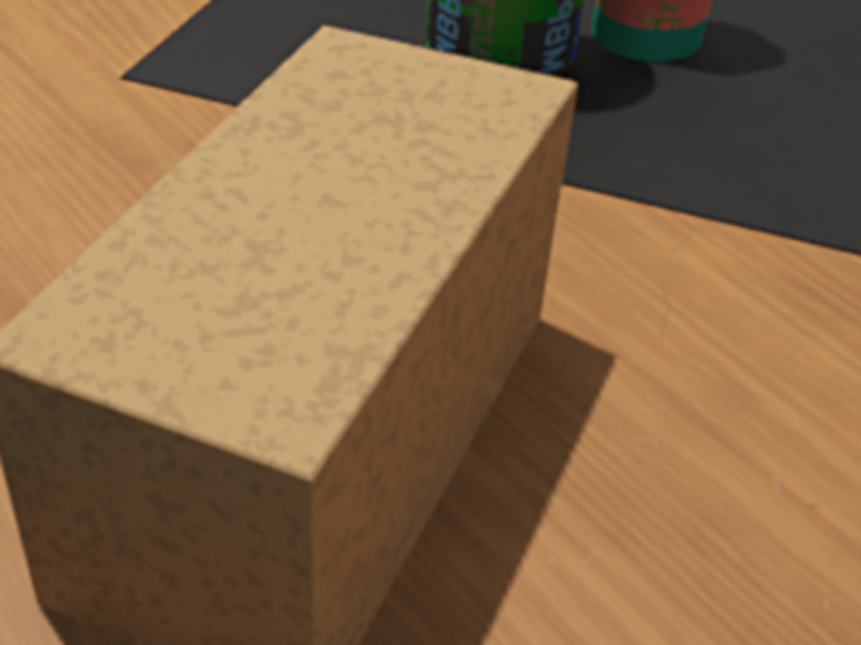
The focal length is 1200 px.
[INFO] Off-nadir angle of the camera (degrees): 50 deg
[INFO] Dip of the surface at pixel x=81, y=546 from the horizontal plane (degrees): 90 deg
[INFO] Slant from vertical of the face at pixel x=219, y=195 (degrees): 90 deg
